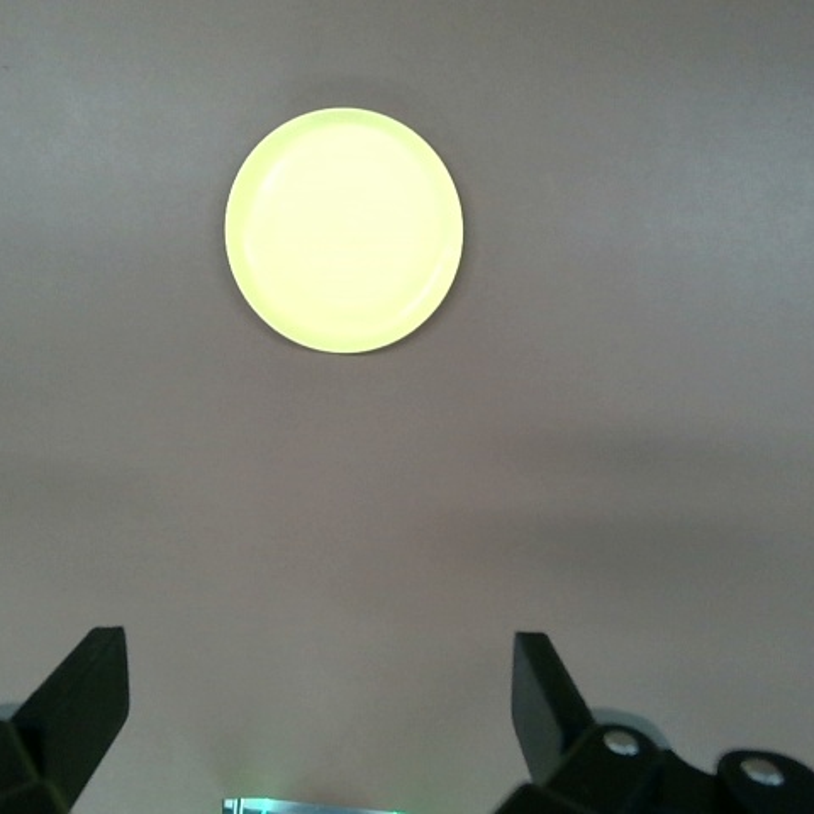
Operator: I want to know how far the yellow plate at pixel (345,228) is from the camera.
Robot: Approx. 52.2 cm.
Operator: Point the gripper at the yellow plate: going by the camera picture, up or down?
Robot: Up.
